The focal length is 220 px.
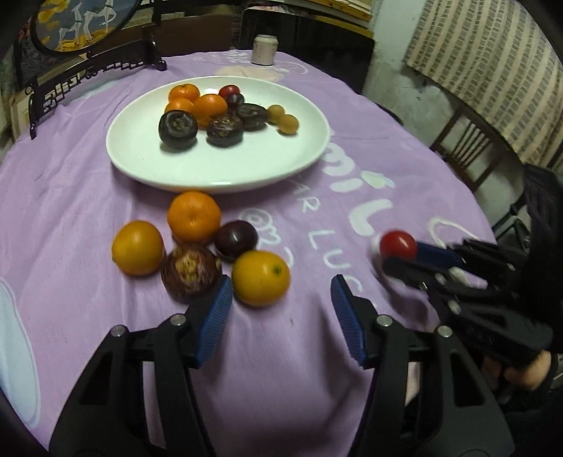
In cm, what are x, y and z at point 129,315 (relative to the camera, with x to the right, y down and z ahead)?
(-10.0, 6.0, 10.6)

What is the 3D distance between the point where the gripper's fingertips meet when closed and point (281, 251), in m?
0.035

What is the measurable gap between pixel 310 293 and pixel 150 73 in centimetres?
58.9

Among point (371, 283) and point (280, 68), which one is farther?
point (280, 68)

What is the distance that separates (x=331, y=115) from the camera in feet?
1.050

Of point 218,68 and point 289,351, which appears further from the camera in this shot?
point 218,68

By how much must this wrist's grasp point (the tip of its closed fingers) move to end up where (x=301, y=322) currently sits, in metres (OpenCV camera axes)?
(0.014, 0.031, 0.002)

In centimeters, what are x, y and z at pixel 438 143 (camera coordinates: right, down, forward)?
(83.4, -42.4, 87.2)

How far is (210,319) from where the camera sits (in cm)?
8.0

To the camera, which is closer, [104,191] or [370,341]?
[370,341]

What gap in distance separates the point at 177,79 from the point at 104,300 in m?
0.440

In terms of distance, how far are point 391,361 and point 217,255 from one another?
0.128m

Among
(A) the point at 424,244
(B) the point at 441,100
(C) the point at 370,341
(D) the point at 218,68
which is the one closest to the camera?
(C) the point at 370,341

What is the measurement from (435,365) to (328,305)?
9.6 centimetres

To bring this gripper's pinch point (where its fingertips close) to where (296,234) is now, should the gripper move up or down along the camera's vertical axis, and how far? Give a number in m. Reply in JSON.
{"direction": "up", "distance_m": 0.026}

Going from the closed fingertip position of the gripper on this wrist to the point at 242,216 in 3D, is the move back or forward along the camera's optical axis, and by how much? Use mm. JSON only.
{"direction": "forward", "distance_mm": 45}

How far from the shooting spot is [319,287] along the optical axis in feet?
0.494

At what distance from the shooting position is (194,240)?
0.136 m

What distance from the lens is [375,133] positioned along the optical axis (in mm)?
316

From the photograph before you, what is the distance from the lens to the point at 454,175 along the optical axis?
0.301 m

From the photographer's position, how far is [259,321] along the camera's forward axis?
128 millimetres

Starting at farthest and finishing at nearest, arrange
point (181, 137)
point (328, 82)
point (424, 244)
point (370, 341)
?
point (328, 82)
point (181, 137)
point (424, 244)
point (370, 341)

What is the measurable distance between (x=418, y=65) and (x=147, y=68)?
149.0 cm

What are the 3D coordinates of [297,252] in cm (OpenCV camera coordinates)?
(1.2, 2.2, 16.4)

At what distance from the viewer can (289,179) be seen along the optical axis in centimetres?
21.0

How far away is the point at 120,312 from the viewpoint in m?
0.105
